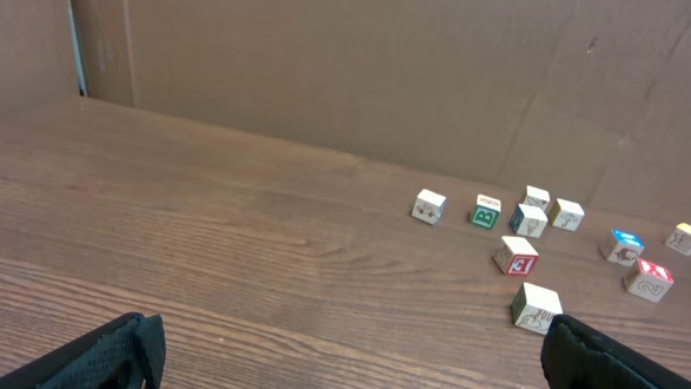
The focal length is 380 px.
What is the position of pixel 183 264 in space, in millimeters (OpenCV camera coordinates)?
(-147, 64, 342)

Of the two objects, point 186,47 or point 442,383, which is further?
point 186,47

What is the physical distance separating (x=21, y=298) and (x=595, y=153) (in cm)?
70.4

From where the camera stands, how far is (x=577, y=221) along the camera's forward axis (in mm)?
512

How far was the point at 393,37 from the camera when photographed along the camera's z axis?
21.80 inches

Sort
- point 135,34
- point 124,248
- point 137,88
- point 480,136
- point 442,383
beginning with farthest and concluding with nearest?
point 137,88 → point 135,34 → point 480,136 → point 124,248 → point 442,383

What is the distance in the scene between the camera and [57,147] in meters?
0.490

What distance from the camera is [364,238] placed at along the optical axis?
42.4 cm

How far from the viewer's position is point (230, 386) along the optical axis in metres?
0.250

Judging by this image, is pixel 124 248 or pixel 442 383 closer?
pixel 442 383

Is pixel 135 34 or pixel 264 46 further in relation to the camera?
pixel 135 34

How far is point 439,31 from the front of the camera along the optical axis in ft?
1.766

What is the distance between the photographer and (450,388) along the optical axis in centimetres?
27.6

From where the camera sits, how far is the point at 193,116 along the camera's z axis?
0.680m

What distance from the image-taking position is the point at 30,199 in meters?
0.389

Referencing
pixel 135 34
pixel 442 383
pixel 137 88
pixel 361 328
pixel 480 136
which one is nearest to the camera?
pixel 442 383

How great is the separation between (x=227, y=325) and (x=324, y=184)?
0.868 ft

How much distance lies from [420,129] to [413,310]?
343mm

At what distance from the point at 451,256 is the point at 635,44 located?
1.258 feet

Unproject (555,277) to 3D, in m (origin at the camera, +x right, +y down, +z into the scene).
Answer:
(0.229, 0.091, 0.418)

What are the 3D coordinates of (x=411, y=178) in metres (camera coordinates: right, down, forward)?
(0.099, -0.024, 0.583)

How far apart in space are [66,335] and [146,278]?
7.1 centimetres

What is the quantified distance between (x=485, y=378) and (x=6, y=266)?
1.293 ft
